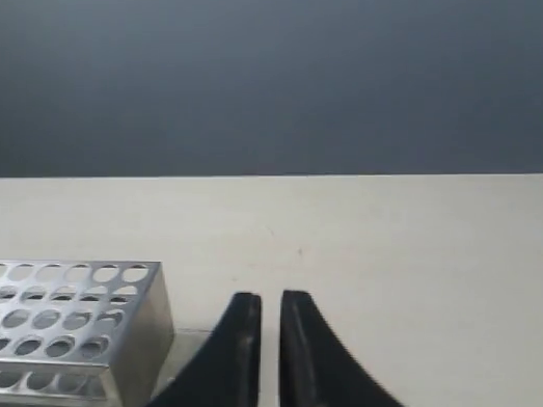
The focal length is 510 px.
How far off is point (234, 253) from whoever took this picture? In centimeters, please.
59.4 cm

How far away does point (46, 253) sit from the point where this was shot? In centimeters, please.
62.3 cm

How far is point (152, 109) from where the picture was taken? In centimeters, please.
97.1 cm

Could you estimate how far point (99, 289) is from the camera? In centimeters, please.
42.7 cm

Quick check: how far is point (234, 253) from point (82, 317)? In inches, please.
8.5 in

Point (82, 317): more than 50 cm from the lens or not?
No

